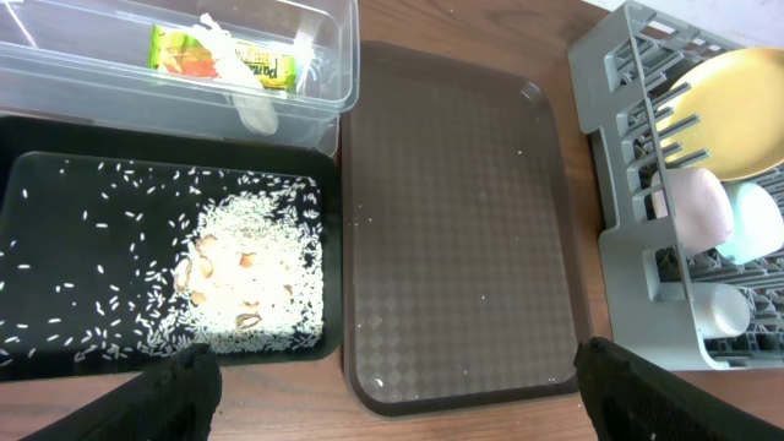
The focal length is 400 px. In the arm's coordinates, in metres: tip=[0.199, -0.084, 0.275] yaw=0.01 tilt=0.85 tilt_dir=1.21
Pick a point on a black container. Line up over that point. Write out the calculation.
Black container: at (42, 136)
Spot straight below the gripper: (266, 353)
Gap right in the picture ≈ -0.188 m
Gap up in the picture ≈ 0.159 m
Picture right, in the arm's axes = (cos(yaw), sin(yaw)) = (cos(0.01), sin(0.01)) = (1.000, 0.010)
Picture up, in the arm's axes = (-sin(yaw), cos(yaw)) = (-0.010, 1.000)
Move = gap right × picture right + gap up × picture up = -0.188 × (1.000, 0.010) + 0.159 × (-0.010, 1.000) = (-0.190, 0.157) m
New position = tip + move = (0.199, -0.084) + (-0.190, 0.157) = (0.009, 0.073) m
Length of the move = √((-0.190)² + 0.157²) = 0.246 m
Lined up before moving (within 0.02 m)? 0.246 ≥ 0.02, so no
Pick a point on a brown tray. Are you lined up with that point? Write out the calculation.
Brown tray: at (467, 311)
Spot straight below the gripper: (266, 353)
Gap right in the picture ≈ 0.200 m
Gap up in the picture ≈ 0.044 m
Picture right, in the arm's axes = (cos(yaw), sin(yaw)) = (cos(0.01), sin(0.01)) = (1.000, 0.010)
Picture up, in the arm's axes = (-sin(yaw), cos(yaw)) = (-0.010, 1.000)
Move = gap right × picture right + gap up × picture up = 0.200 × (1.000, 0.010) + 0.044 × (-0.010, 1.000) = (0.200, 0.046) m
New position = tip + move = (0.199, -0.084) + (0.200, 0.046) = (0.399, -0.038) m
Length of the move = √(0.200² + 0.046²) = 0.205 m
Lined up (within 0.02 m)? 0.205 ≥ 0.02, so no
